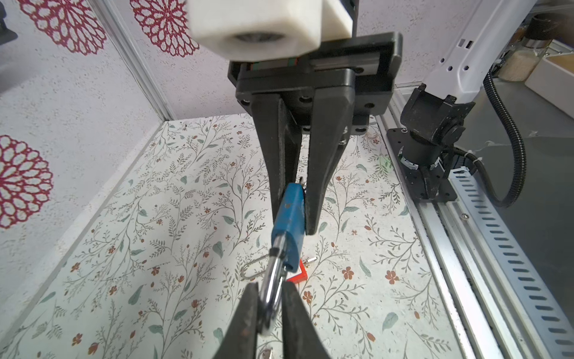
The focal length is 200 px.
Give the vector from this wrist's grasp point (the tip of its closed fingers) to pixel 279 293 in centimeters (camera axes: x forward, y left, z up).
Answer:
(-0.7, -0.5, 0.4)

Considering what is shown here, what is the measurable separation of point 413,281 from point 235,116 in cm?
60.7

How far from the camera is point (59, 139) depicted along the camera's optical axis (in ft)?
1.574

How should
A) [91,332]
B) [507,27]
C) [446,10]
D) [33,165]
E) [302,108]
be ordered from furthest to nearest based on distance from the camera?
[446,10] → [33,165] → [91,332] → [507,27] → [302,108]

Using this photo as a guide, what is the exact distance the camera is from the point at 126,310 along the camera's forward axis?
0.349m

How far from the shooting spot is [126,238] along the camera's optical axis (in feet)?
1.465

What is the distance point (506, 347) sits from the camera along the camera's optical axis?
0.793ft

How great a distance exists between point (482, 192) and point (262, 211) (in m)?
0.412

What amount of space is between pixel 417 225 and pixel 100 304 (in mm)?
580

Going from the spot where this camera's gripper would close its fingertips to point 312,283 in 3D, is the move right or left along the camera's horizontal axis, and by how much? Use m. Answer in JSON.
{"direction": "right", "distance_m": 0.069}

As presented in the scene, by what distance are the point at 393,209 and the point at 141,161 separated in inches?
26.83

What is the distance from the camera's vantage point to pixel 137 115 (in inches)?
27.33

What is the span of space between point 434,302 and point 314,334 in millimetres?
330

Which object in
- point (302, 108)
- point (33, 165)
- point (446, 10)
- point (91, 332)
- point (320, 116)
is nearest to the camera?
point (320, 116)

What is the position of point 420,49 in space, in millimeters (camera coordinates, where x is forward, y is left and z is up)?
(559, -423, 334)

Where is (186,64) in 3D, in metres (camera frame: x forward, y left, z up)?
(0.663, 0.274, 0.348)

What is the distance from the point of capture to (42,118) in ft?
1.473

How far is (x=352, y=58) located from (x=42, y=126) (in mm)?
651

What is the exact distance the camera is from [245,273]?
351 millimetres

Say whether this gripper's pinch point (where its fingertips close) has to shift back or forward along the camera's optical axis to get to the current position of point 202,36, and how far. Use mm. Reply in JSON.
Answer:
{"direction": "back", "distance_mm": 37}

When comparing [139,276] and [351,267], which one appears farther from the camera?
[139,276]

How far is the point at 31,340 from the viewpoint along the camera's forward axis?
34.5cm

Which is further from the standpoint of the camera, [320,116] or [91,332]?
[91,332]

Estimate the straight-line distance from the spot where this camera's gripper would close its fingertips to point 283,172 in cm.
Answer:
6.6

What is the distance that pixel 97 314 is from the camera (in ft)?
1.158

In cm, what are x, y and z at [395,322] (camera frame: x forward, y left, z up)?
(27.3, -17.2, -18.5)

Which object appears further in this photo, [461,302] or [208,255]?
[208,255]
